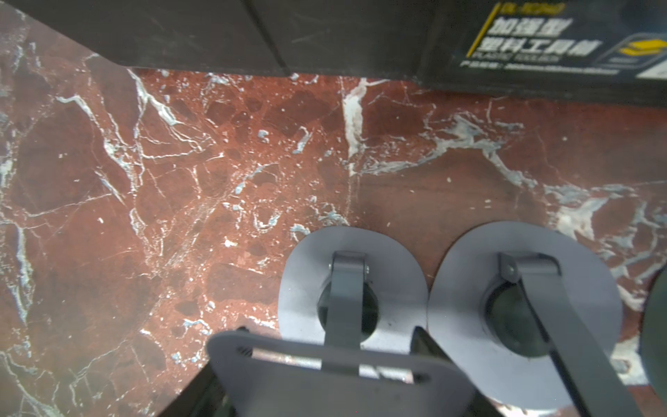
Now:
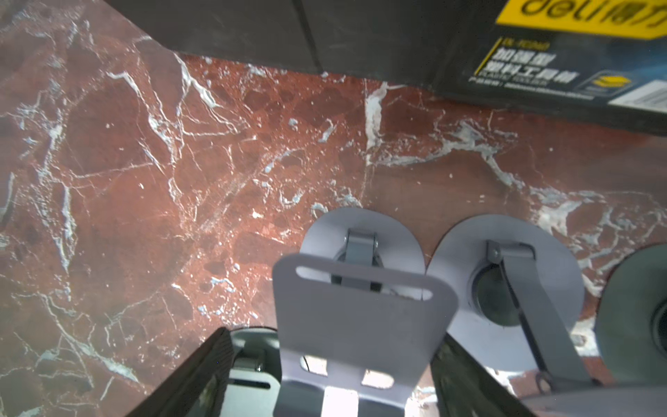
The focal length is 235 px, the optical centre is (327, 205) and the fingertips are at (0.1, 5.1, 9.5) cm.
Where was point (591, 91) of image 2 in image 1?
[616, 64]
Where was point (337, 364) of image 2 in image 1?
out of view
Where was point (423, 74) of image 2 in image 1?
[406, 63]
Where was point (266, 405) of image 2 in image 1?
out of view
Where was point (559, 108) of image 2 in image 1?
[572, 89]
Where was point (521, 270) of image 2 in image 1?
[545, 289]
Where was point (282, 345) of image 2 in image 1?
out of view
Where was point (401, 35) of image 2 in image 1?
[372, 15]
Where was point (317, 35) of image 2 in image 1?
[274, 29]
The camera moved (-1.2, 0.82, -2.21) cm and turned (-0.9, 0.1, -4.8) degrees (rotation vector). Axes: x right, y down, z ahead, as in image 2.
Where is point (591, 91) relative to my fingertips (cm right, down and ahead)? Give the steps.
Match in image 1: (616, 64)
Lens distortion: small
Corrected for the turn = (616, 64) rotated by (0.9, -0.1, 4.8) degrees = (629, 84)
Parallax in x = 629 - 591 = 38 px
Pixels from centre = 629 - 327 = 302 px
Depth = (focal length * move right - pixels from centre * move ahead) / parallax = (235 * (-1.2) - 302 * (-2.21)) / 38 = (-282 - (-667.42)) / 38 = 385.42 / 38 = 10.1 cm
Right of the camera: about 11.4 cm
Down from the camera: about -4.6 cm
Offset = (right, down, depth) - fingertips = (11.4, -4.6, 10.1) - (0.1, 5.1, 9.5) = (11.3, -9.7, 0.6) cm
Would the fingertips close on that exact spot? no
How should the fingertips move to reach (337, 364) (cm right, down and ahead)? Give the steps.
Match in image 1: out of view, so can't triangulate
Estimated depth: about 9.6 cm
Right of the camera: about 0.4 cm
Down from the camera: about 6.1 cm
Offset = (right, down, depth) - fingertips = (0.4, 6.1, 9.6) - (0.1, 5.1, 9.5) = (0.3, 1.0, 0.1) cm
Would the fingertips close on that exact spot? yes
